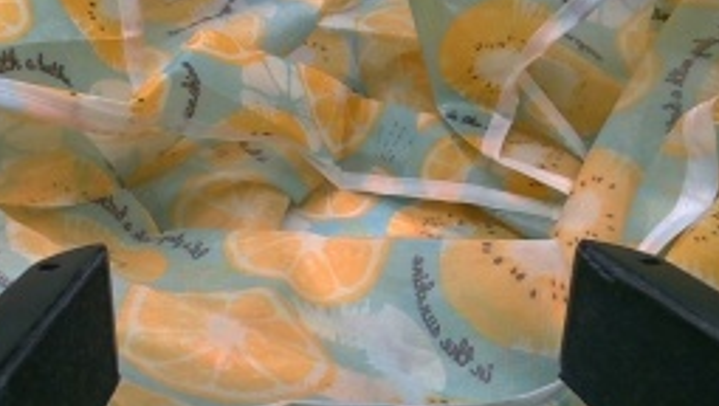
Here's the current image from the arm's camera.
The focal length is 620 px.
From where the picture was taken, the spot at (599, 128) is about 220 millimetres away.
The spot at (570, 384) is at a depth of 98 millimetres.
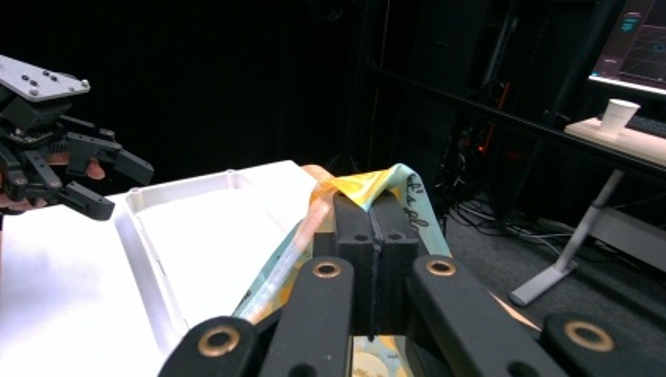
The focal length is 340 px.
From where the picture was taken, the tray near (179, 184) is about 586 millimetres away.
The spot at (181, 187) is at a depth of 590 millimetres.
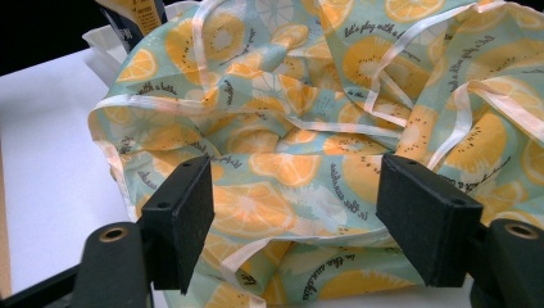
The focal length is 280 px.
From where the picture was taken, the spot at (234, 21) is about 229 millimetres away.
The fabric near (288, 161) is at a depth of 178 millimetres.
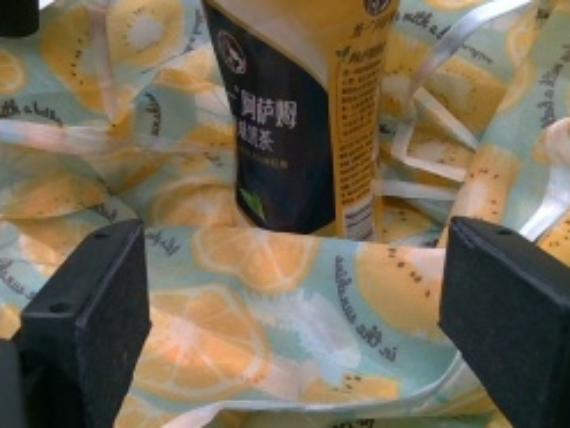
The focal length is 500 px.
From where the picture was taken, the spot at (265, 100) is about 146 millimetres away.
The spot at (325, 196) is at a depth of 169 millimetres.
